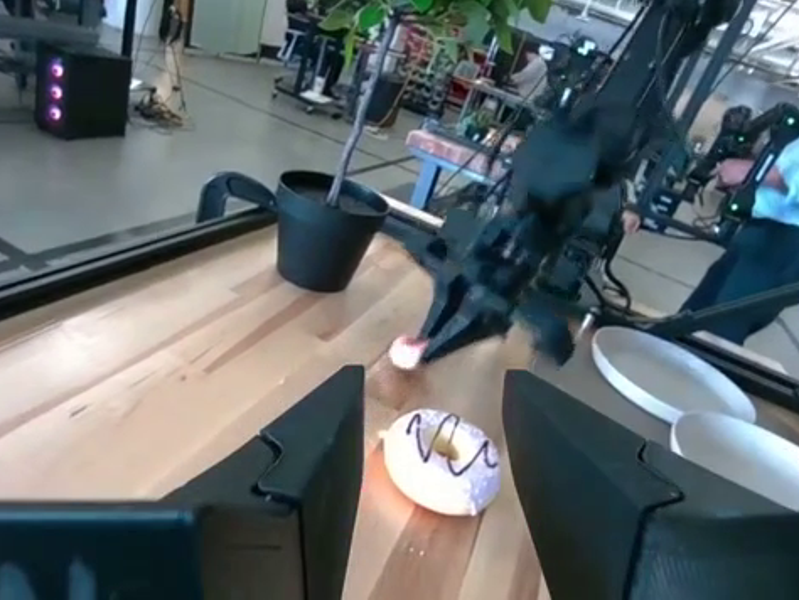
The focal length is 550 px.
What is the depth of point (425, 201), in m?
1.975
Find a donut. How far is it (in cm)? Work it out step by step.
Pixel: (444, 467)
Endpoints: (385, 462), (498, 462)
Apparent span = 498 - 385 = 113 px
Real span ≈ 8.0 cm
Distance from the camera = focal length * real span / apparent span = 550 * 8.0 / 113 = 38.9 cm
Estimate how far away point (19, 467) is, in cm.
30.4
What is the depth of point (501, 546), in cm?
36.1
